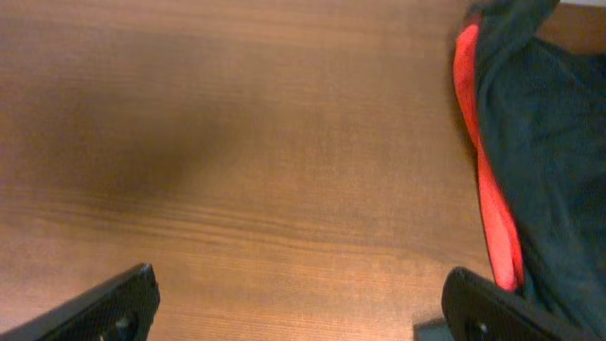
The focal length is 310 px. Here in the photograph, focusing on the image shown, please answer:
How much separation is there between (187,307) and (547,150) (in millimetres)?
421

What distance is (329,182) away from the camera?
34.7 cm

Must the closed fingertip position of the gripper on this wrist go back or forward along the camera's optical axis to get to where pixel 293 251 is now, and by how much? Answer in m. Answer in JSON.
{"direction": "forward", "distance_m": 0.219}

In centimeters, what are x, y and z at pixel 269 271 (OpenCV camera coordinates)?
(-3.1, 10.1, 30.5)

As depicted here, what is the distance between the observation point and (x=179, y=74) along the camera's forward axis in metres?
0.397

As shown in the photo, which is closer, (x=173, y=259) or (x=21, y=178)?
(x=173, y=259)

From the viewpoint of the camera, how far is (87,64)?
39.6 cm

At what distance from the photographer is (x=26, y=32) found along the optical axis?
1.350 feet

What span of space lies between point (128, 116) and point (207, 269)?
21.1 centimetres

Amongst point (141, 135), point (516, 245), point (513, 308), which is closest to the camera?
point (513, 308)

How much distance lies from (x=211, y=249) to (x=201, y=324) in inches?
2.69

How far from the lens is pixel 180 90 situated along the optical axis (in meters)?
0.387

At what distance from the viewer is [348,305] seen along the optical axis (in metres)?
0.296

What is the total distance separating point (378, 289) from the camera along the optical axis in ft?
0.996

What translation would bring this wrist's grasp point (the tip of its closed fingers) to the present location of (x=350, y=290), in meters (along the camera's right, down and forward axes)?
(0.050, 0.084, 0.207)

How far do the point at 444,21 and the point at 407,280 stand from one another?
388mm

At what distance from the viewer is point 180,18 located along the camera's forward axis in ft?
1.431

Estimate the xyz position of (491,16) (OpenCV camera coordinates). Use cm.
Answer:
(27.0, -21.5, 42.8)

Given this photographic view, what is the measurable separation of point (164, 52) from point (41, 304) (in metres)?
0.315

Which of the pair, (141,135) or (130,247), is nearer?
(130,247)

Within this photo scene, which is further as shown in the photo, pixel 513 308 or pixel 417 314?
pixel 417 314

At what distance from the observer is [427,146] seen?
0.373m

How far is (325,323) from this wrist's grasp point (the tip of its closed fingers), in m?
0.225

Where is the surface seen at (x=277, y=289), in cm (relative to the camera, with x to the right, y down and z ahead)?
(-2.2, 11.7, 29.9)

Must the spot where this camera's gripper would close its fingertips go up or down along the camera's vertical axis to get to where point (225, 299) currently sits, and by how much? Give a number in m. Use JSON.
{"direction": "down", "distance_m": 0.090}

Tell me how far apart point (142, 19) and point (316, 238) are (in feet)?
1.275

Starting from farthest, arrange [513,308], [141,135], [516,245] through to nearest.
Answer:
[141,135] > [516,245] > [513,308]
